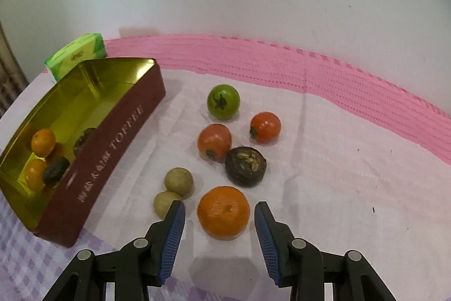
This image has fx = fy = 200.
**If the dark brown fruit near x=87, y=131 and the green fruit near x=178, y=180 were packed into a tray keeping their left-to-right order from the photo, which end would the dark brown fruit near x=87, y=131 go in, left or right?**
left

**Which way should the dark brown fruit near x=87, y=131 slide to reach the nearer side edge of the photo, left or right?**
left

**Plotting raw top-origin pixel (x, y) centers on a standard y-up chart, which point sits nearer the chart's bottom, the green tomato near x=223, y=100 or the dark wrinkled fruit near x=245, y=164?**
the green tomato

